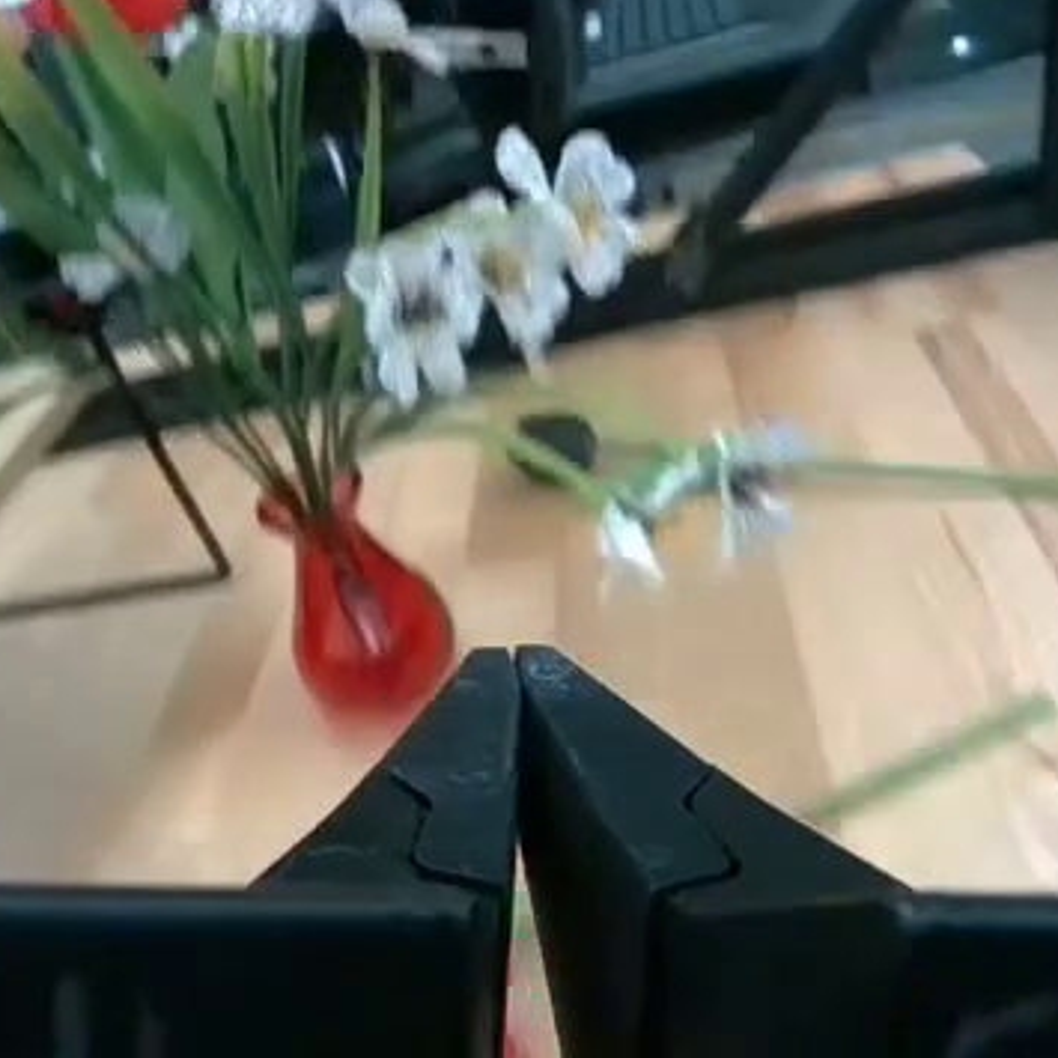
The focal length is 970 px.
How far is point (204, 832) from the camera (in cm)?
39.2
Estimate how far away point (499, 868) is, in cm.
6.2
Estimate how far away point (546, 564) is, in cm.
45.7
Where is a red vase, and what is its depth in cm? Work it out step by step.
Location: (371, 609)
Edges: (296, 614), (428, 579)
Span in the image = √((428 − 296)² + (614 − 579)²) = 137 px
Actual span ≈ 5.6 cm
Distance = focal length × actual span / span in the image = 970 × 5.6 / 137 = 39.6 cm
